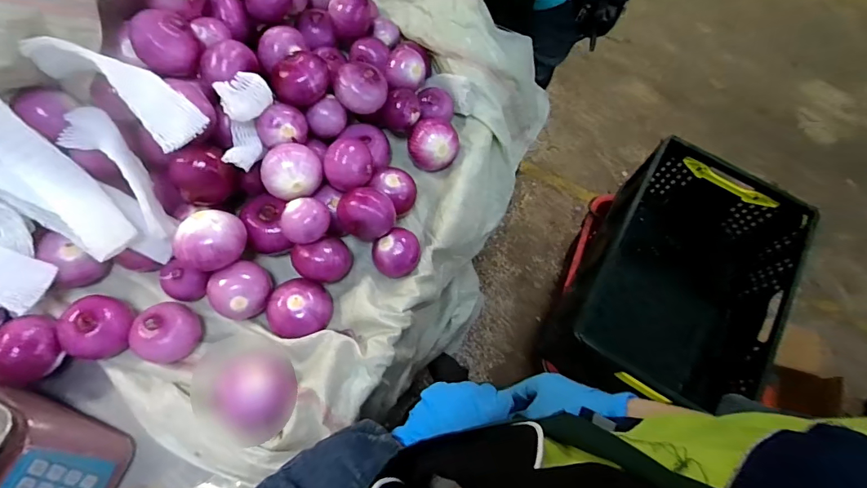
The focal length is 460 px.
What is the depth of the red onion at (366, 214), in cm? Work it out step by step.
Endpoints: (336, 214), (396, 214)
Real size ~ 9.0 cm
Apparent size = 396 - 336 = 60 px
Distance from the camera = focal length * real size / apparent size = 460 * 9.0 / 60 = 69.0 cm
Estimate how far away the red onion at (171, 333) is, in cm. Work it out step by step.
Endpoints: (129, 333), (204, 333)
Real size ~ 10.7 cm
Apparent size = 204 - 129 = 75 px
Distance from the camera = focal length * real size / apparent size = 460 * 10.7 / 75 = 65.6 cm
